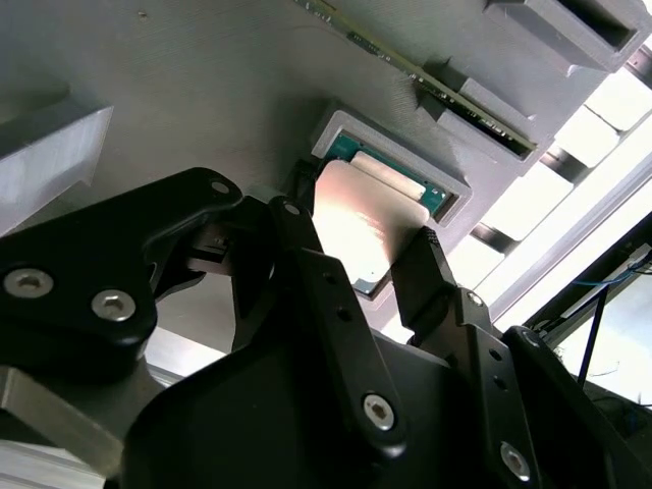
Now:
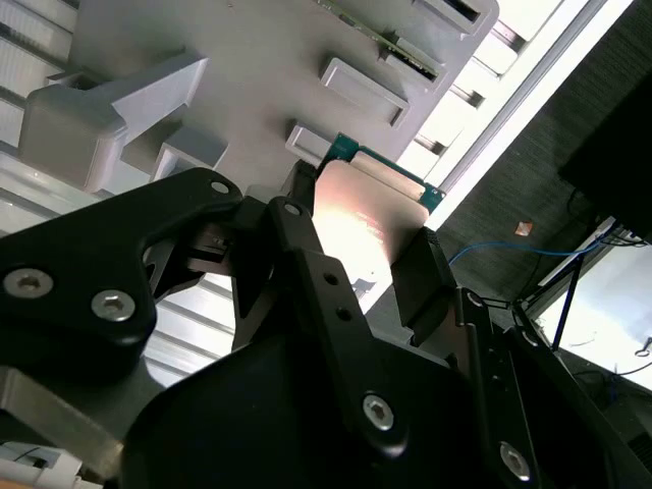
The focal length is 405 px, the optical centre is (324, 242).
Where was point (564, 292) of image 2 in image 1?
[589, 318]
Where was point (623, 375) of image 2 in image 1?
[648, 406]
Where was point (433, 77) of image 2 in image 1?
[523, 150]
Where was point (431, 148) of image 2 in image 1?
[492, 242]
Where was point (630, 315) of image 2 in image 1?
out of view
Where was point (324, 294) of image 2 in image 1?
on the gripper
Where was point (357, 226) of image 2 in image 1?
moved
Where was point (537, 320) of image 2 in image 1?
[555, 349]
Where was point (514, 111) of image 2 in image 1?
[637, 189]
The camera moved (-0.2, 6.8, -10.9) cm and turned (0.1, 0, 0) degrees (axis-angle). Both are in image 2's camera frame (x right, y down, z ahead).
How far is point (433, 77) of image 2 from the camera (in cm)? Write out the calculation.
In image 1: (523, 150)
Lens distortion: small
Corrected for the turn = (523, 150) rotated by (-0.1, 0, 0) degrees = (523, 151)
Disparity in x = 523 - 433 = 90 px
Pixels from centre = 523 - 324 = 199 px
Depth = (focal length * move right - pixels from centre * move ahead) / disparity = (405 * (-0.2) - 199 * (-10.9)) / 90 = (-81 - (-2169.1)) / 90 = 2088.1 / 90 = 23.2 cm
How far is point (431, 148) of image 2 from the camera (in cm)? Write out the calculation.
In image 1: (492, 242)
Lens distortion: small
Corrected for the turn = (492, 242) rotated by (-0.1, 0, 0) degrees = (492, 243)
Disparity in y = 243 - 148 = 95 px
Pixels from centre = 243 - 242 = 1 px
Depth = (focal length * move down - pixels from centre * move ahead) / disparity = (405 * 6.8 - 1 * (-10.9)) / 95 = (2754 - (-10.9)) / 95 = 2764.9 / 95 = 29.1 cm
